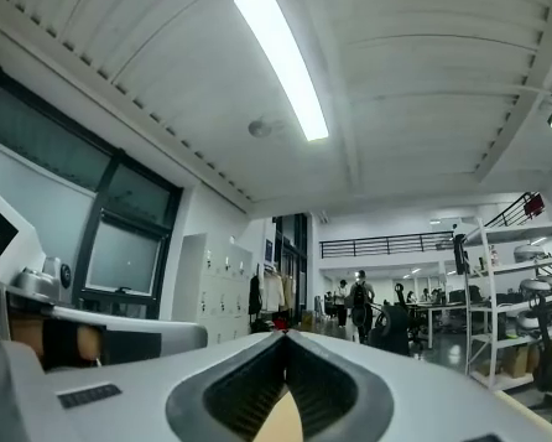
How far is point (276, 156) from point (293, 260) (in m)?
3.241

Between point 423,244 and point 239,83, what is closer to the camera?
point 239,83

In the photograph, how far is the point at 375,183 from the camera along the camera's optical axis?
2403mm

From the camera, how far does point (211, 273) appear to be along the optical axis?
1.796m

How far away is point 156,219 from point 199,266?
3.332ft

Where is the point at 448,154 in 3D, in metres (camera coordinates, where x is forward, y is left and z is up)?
(1.704, -2.040, 0.857)

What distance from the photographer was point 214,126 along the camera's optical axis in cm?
183.2

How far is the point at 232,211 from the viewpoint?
291.3 cm

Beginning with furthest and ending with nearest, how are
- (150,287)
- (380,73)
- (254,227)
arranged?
1. (254,227)
2. (150,287)
3. (380,73)

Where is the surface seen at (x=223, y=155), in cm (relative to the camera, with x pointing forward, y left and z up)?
(223.8, 64.6, 81.0)

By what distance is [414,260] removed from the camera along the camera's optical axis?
3.987 meters

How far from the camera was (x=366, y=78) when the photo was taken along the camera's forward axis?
1.230 m

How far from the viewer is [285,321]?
10.958 ft

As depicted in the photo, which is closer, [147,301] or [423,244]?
[147,301]

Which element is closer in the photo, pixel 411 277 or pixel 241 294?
pixel 241 294

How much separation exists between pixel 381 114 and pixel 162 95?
2.024 metres

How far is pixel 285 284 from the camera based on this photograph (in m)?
3.403

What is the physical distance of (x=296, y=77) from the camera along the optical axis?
3.353 ft

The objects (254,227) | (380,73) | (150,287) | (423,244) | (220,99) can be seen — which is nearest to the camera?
(380,73)

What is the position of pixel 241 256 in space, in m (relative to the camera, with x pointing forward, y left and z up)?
(2.305, 0.430, -0.446)

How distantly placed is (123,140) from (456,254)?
3.989m

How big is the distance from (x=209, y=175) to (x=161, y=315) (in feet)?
5.907

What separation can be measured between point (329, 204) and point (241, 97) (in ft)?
6.085
